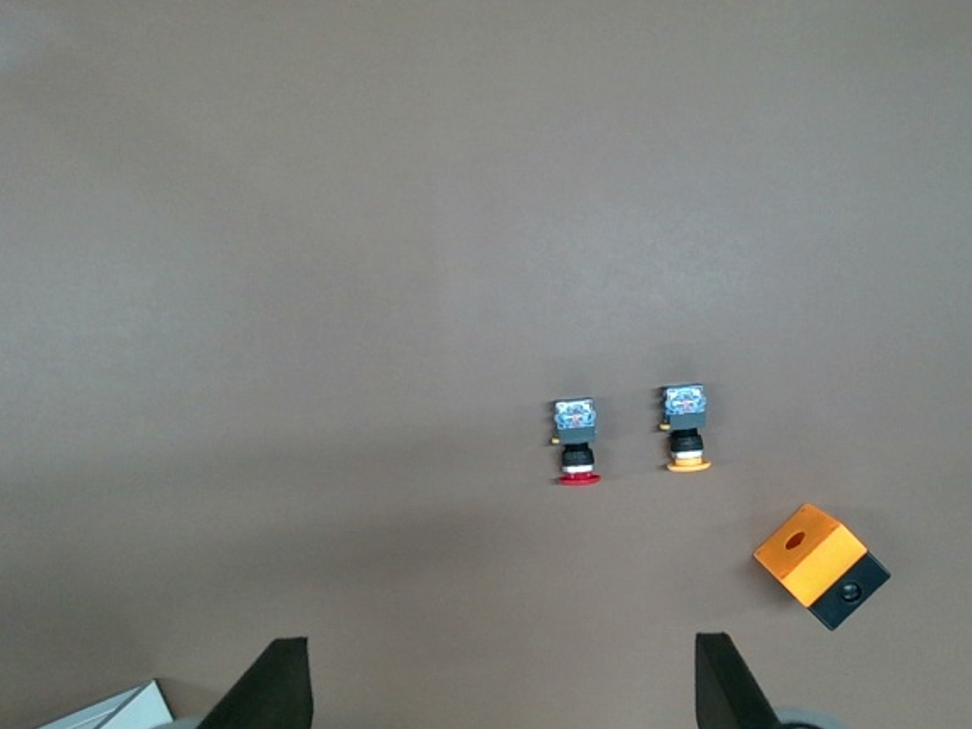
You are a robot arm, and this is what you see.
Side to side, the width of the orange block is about 0.070 m.
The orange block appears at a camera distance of 0.554 m.
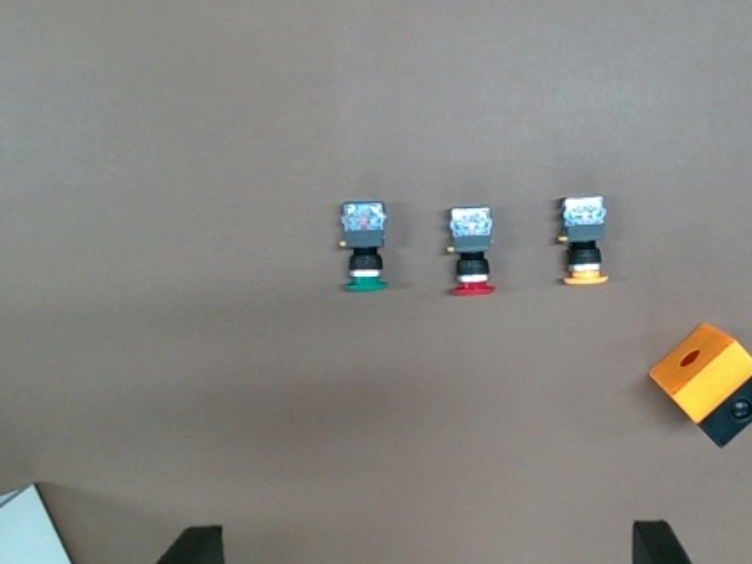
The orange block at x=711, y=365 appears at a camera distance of 0.576 m.
